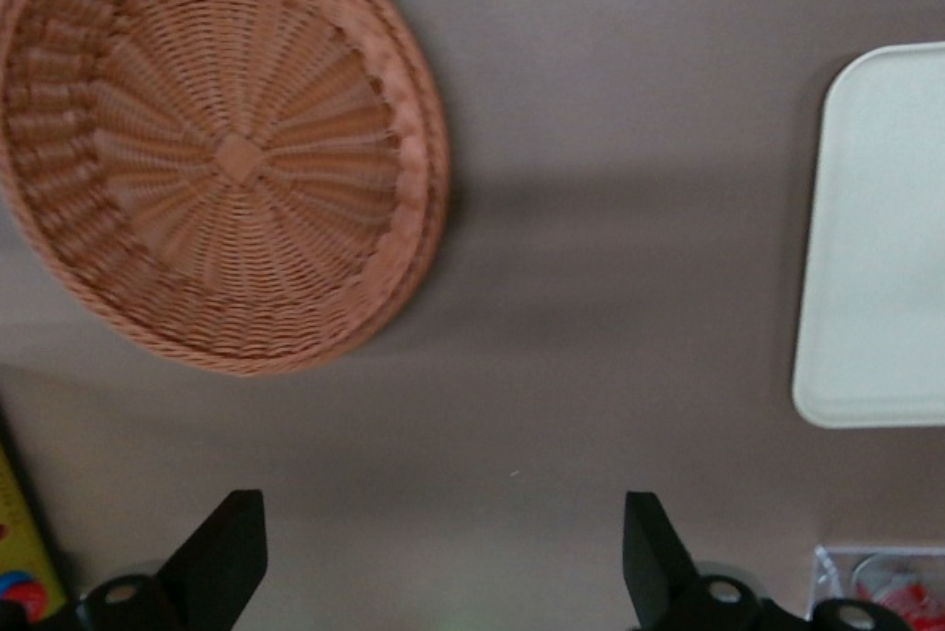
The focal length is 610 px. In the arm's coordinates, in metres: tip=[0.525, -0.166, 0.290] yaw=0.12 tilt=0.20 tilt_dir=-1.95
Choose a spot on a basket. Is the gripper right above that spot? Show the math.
Basket: at (216, 123)
Where the gripper would land: (514, 241)
Offset right in the picture ≈ -0.202 m
Offset up in the picture ≈ 0.083 m
Picture right, in the arm's axes = (cos(yaw), sin(yaw)) = (cos(0.12), sin(0.12)) = (0.993, 0.120)
Picture up, in the arm's axes = (-sin(yaw), cos(yaw)) = (-0.120, 0.993)
Move = offset right × picture right + offset up × picture up = -0.202 × (0.993, 0.120) + 0.083 × (-0.120, 0.993) = (-0.211, 0.058) m
Goal = tip + move = (0.525, -0.166) + (-0.211, 0.058) = (0.314, -0.108) m
Distance to move = √((-0.211)² + 0.058²) = 0.219 m
Lined up (within 0.02 m)? 0.219 ≥ 0.02, so no
